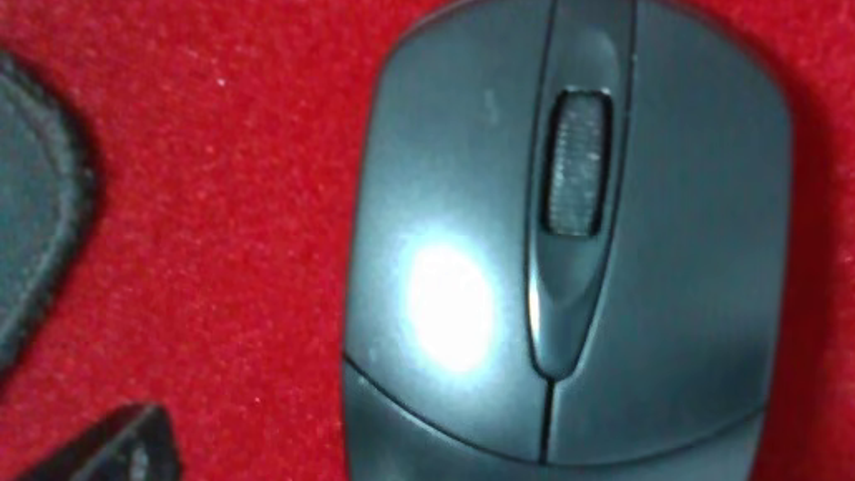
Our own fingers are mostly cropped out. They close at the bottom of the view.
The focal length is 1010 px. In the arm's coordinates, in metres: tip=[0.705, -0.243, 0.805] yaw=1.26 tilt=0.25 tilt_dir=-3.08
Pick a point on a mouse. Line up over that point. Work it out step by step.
Mouse: at (573, 201)
Spot straight below the gripper: (557, 441)
Offset right in the image ≈ 0.001 m
Offset up in the image ≈ 0.029 m
Image right, in the arm's axes = (cos(yaw), sin(yaw)) = (cos(1.26), sin(1.26)) = (0.306, 0.952)
Image up, in the arm's axes = (-sin(yaw), cos(yaw)) = (-0.952, 0.306)
Move = offset right · image right + offset up · image up = 0.001 · (0.306, 0.952) + 0.029 · (-0.952, 0.306) = (-0.027, 0.010) m
New position = tip + move = (0.705, -0.243) + (-0.027, 0.010) = (0.678, -0.233) m
Distance to move = √((-0.027)² + 0.010²) = 0.029 m
Lined up already (within 0.02 m)? 0.029 ≥ 0.02, so no
